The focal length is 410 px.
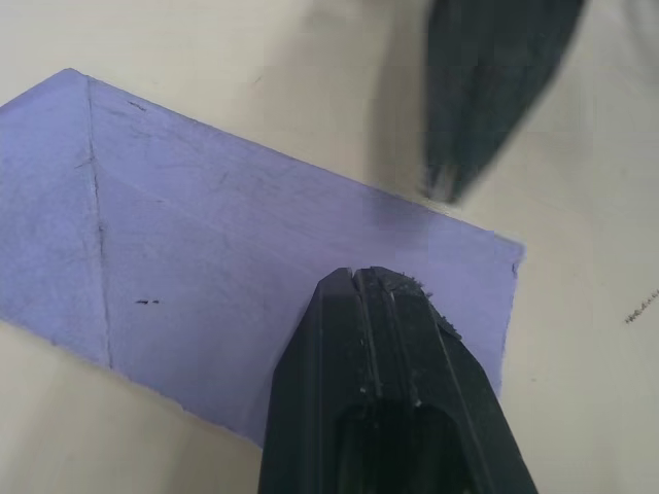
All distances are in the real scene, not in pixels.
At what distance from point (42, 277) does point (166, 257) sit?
0.092 ft

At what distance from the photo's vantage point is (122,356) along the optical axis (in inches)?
3.53

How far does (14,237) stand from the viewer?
0.098 meters

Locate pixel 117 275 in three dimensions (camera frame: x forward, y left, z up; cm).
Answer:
(9.7, 5.1, -0.7)

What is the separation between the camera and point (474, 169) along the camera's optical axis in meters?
0.083

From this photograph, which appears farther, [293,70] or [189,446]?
[293,70]

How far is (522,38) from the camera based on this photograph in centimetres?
8.2

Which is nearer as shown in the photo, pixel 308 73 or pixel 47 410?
pixel 47 410

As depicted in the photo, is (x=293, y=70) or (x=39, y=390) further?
(x=293, y=70)

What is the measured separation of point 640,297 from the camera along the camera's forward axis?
0.110 m

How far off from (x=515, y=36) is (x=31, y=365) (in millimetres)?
126

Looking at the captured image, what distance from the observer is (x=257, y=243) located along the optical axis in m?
0.105

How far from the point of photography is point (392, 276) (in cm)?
8.2

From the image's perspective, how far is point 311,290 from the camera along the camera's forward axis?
9.0 cm

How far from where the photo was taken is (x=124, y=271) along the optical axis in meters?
0.097

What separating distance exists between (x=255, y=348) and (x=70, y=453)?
42 mm

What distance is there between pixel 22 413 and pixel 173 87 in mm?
92

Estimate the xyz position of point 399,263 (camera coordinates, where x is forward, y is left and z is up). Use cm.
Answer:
(10.1, -1.7, -0.4)

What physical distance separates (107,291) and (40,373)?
2.2cm

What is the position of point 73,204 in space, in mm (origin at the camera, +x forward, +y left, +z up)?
(103, 66, 11)

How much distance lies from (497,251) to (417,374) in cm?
5.8
